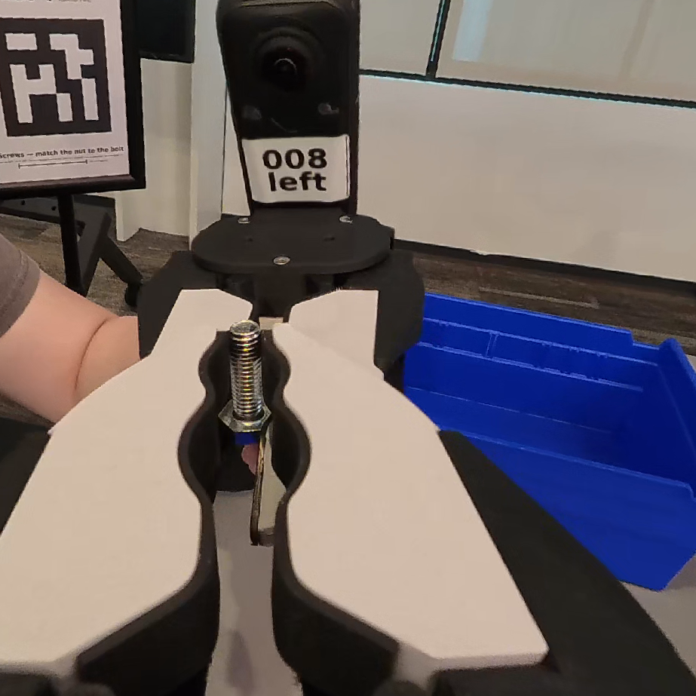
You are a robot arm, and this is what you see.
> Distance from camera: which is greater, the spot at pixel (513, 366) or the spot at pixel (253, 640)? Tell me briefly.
The spot at pixel (513, 366) is the more distant one.
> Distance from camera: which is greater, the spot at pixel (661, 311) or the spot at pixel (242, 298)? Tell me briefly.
The spot at pixel (661, 311) is the more distant one.
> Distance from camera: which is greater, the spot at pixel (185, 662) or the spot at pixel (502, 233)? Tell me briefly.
The spot at pixel (502, 233) is the more distant one.
